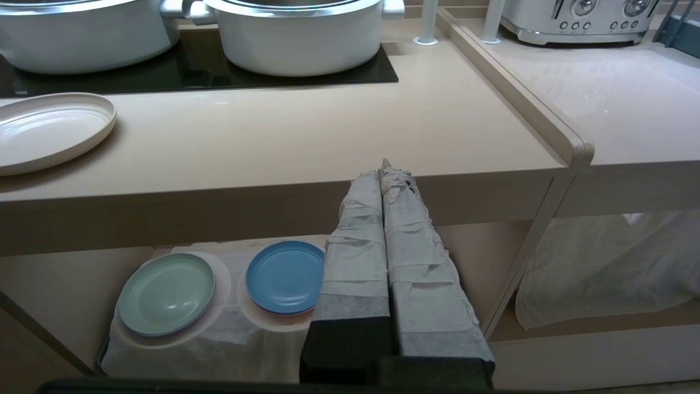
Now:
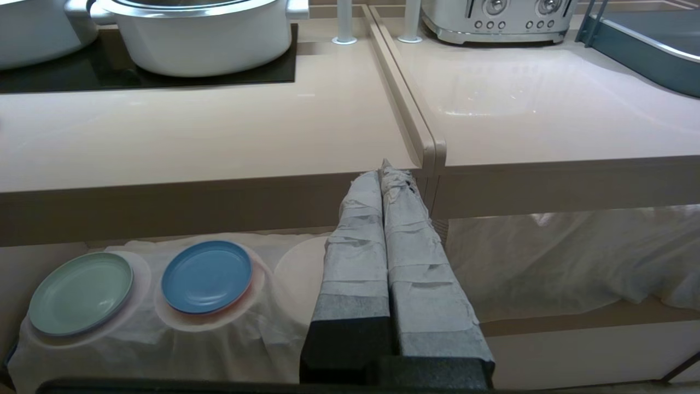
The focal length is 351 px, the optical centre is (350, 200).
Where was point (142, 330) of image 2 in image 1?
[231, 330]
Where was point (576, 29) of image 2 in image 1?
[655, 30]
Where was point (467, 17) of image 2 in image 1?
[553, 18]
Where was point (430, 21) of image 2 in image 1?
[508, 22]
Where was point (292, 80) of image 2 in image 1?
[395, 80]
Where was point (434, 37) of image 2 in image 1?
[513, 38]
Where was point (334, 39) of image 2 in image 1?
[415, 40]
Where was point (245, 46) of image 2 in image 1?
[350, 46]
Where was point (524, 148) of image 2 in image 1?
[656, 147]
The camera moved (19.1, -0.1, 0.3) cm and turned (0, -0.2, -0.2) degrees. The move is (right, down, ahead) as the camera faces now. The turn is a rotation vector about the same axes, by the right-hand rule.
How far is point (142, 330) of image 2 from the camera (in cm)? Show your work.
In image 1: (231, 330)
Lens distortion: small
Corrected for the turn = (231, 330) rotated by (0, 0.2, 0.2) degrees = (232, 329)
Shift in x = 232 - 142 = 90 px
Pixels from centre = 232 - 350 = -118 px
Depth = (focal length * move right - pixels from centre * move ahead) / shift = (351 * 19.1 - (-118) * 0.3) / 90 = (6704.1 - (-35.4)) / 90 = 6739.5 / 90 = 74.9 cm
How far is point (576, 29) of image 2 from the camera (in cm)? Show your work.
In image 1: (655, 30)
Lens distortion: small
Corrected for the turn = (655, 30) rotated by (0, 0.2, 0.2) degrees = (658, 31)
Shift in x = 658 - 576 = 82 px
Pixels from centre = 658 - 350 = 308 px
Depth = (focal length * move right - pixels from centre * move ahead) / shift = (351 * 19.1 - 308 * 0.3) / 82 = (6704.1 - 92.4) / 82 = 6611.7 / 82 = 80.6 cm
